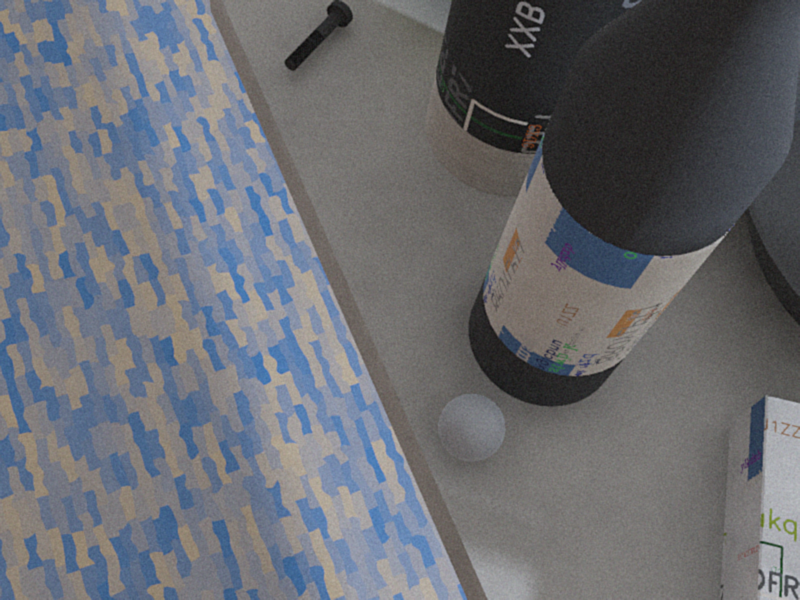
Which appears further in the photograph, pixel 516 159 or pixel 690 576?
pixel 516 159

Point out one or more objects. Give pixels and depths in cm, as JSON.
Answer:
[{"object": "ball", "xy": [471, 427], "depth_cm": 42.5}]

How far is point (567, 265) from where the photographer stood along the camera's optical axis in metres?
0.356

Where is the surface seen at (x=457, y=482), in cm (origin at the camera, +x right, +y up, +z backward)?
(2.6, -8.4, -44.4)

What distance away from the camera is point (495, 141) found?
478 millimetres

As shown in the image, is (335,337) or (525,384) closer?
(525,384)

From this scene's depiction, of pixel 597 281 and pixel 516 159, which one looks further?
pixel 516 159

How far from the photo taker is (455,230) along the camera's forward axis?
19.86 inches

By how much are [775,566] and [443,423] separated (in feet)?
0.496

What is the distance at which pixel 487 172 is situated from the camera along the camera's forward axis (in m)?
0.501

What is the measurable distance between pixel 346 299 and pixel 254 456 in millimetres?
790

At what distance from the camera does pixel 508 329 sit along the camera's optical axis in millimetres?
422

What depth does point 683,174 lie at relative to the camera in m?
0.295

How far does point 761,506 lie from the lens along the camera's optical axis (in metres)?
0.414

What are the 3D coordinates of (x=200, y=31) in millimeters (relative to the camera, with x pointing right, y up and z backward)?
(-317, 427, -1532)

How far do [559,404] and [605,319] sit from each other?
96 millimetres

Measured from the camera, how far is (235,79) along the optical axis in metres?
1.498

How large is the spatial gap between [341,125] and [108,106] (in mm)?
1027
